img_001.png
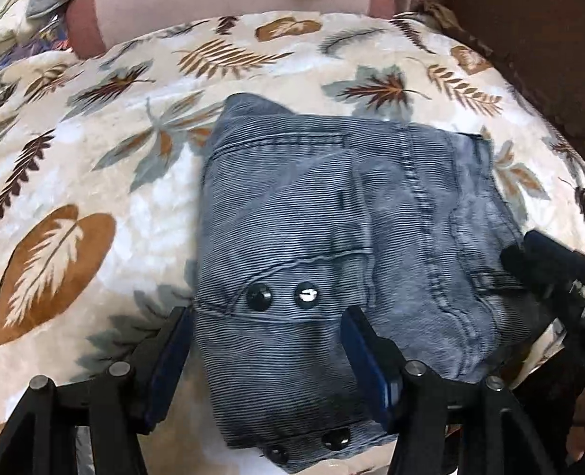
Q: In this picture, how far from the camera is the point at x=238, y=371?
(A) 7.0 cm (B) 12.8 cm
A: B
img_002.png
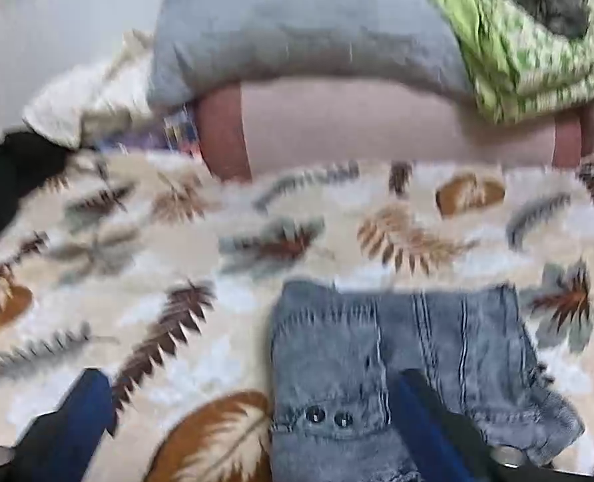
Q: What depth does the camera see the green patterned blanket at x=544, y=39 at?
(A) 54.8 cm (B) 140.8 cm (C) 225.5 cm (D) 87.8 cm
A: A
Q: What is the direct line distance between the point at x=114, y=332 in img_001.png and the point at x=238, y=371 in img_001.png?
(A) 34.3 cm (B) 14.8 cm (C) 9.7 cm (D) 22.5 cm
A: C
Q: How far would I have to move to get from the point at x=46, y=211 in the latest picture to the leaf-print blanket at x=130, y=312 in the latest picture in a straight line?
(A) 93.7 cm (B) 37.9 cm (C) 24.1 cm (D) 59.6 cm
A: B
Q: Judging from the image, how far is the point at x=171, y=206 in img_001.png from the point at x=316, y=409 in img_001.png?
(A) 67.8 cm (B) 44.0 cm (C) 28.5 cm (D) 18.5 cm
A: D
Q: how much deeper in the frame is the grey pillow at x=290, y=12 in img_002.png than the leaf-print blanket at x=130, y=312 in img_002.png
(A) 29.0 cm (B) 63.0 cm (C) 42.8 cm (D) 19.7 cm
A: D
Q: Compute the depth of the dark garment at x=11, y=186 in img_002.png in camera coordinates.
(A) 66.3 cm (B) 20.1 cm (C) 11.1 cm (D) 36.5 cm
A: A
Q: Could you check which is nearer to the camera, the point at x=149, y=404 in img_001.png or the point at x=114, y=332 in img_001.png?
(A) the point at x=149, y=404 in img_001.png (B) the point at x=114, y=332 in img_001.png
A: A
